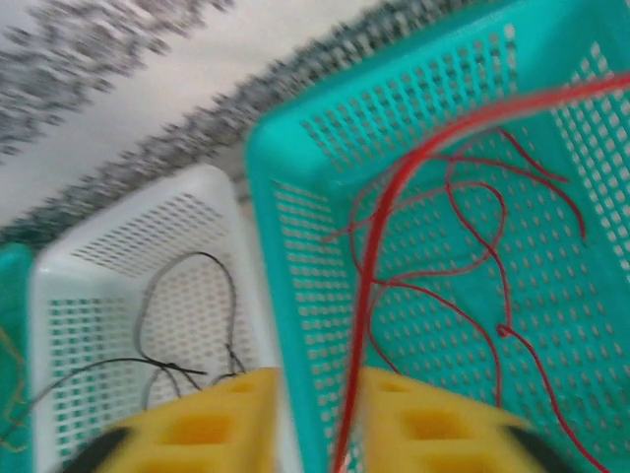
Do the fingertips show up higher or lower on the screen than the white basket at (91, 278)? Lower
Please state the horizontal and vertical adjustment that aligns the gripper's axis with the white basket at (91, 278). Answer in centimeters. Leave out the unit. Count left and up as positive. [25.2, -15.4]
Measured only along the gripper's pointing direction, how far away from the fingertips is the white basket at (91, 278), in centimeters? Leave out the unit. 30.4
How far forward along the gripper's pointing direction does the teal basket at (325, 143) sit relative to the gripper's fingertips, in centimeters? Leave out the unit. 27.2
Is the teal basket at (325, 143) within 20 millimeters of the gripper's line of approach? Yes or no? Yes
